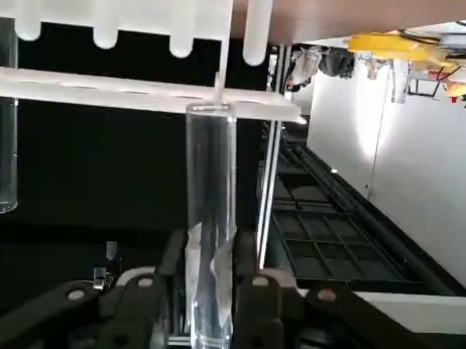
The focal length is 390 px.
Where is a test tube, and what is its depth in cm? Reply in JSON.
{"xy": [210, 121], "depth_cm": 13.4}
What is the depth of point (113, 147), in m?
1.393
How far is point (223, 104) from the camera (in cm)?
13.9
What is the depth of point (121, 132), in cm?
138.8
